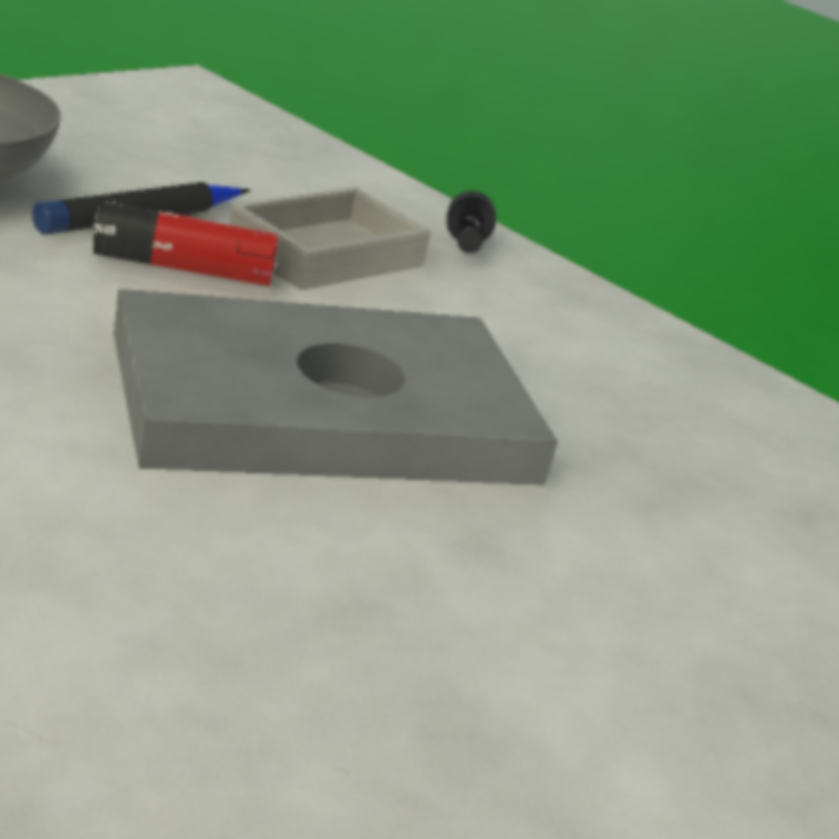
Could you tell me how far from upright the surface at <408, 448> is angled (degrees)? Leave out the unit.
0
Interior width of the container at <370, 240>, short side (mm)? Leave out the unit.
42
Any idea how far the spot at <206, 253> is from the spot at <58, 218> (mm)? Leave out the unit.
62
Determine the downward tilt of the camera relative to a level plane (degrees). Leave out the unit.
28
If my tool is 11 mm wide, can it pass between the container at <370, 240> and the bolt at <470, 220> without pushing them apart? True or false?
true
